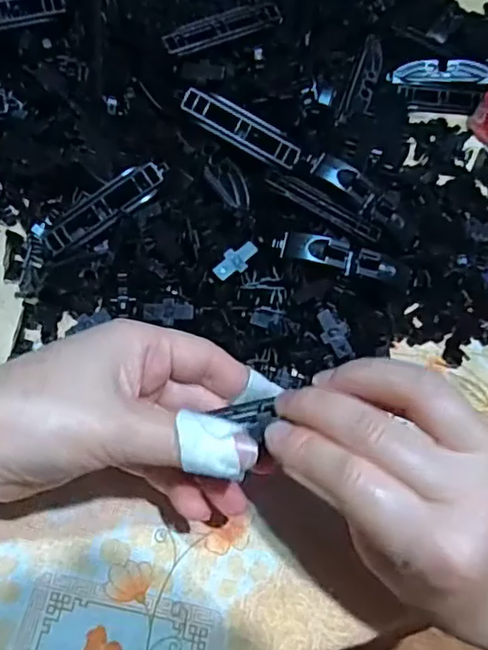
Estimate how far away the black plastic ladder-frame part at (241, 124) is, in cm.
34.8
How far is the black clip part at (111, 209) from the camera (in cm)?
33.4
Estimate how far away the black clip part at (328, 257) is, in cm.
32.3
